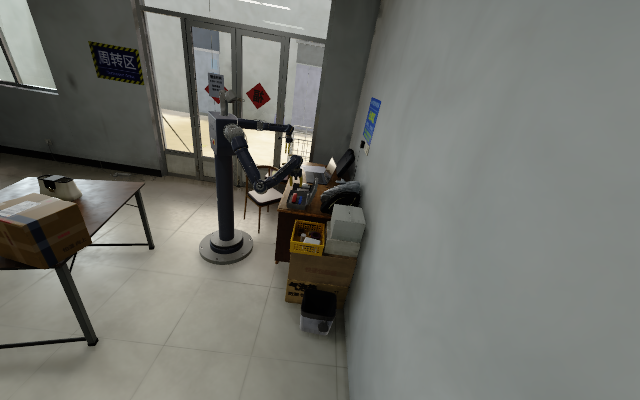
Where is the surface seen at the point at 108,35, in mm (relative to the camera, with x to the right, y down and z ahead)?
(-2553, -1986, 2801)

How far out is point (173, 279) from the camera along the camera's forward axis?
2.053 metres

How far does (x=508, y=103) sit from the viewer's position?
0.567 metres

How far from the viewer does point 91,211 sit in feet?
5.208

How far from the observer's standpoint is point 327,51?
2.862 m

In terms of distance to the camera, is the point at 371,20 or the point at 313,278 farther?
the point at 371,20

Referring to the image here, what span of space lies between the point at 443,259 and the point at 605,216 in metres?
0.416

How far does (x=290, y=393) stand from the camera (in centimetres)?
145.9

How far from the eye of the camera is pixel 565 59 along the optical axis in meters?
0.446

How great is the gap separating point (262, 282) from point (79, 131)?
11.909ft

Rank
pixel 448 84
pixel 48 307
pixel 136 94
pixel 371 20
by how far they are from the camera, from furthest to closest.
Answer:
pixel 136 94 > pixel 371 20 > pixel 48 307 > pixel 448 84

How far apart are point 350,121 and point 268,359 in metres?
2.792

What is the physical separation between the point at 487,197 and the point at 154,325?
2171mm

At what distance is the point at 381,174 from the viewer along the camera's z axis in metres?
1.539

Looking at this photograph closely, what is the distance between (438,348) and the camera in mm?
689

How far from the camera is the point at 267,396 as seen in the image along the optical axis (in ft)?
4.684

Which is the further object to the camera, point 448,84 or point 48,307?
point 48,307

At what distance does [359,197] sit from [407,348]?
1.218 metres

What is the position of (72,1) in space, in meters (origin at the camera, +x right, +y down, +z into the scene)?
(-2.836, -2.275, 2.659)

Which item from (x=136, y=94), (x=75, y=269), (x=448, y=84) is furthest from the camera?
(x=136, y=94)

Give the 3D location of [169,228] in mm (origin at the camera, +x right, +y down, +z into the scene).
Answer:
(-1706, 323, 2630)

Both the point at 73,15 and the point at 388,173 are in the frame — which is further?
the point at 73,15

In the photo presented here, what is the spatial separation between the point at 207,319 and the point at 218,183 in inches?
43.75
